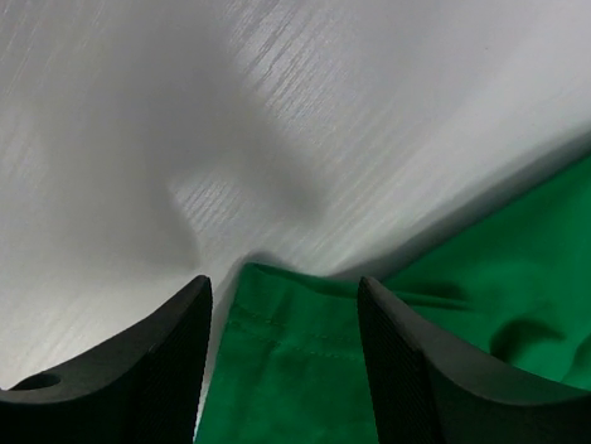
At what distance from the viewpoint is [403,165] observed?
0.156m

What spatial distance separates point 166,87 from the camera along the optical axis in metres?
0.118

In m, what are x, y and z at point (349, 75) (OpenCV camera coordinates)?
(0.014, -0.039, 0.133)

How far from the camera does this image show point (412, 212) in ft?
0.556

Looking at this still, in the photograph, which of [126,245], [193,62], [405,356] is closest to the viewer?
[405,356]

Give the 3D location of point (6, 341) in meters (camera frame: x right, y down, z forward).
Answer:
(-0.085, 0.035, 0.143)

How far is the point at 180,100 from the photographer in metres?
0.121

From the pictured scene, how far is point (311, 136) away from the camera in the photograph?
13.9 centimetres

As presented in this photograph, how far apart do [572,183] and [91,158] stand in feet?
0.518

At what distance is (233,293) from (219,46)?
79mm

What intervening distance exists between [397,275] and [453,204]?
0.104 feet

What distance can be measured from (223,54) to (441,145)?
0.076 metres

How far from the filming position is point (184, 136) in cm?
12.7

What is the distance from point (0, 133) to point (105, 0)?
0.038 meters

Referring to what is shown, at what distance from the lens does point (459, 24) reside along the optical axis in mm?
135

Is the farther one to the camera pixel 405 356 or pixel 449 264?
pixel 449 264

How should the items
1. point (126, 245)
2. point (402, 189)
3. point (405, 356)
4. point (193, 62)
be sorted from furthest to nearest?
1. point (402, 189)
2. point (126, 245)
3. point (193, 62)
4. point (405, 356)

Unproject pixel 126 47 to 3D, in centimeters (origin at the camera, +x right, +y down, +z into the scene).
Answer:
(-3.8, -3.9, 11.0)

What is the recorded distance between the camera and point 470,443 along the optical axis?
60 millimetres

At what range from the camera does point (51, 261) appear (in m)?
0.134

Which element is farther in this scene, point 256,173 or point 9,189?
point 256,173

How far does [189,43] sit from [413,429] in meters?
0.094
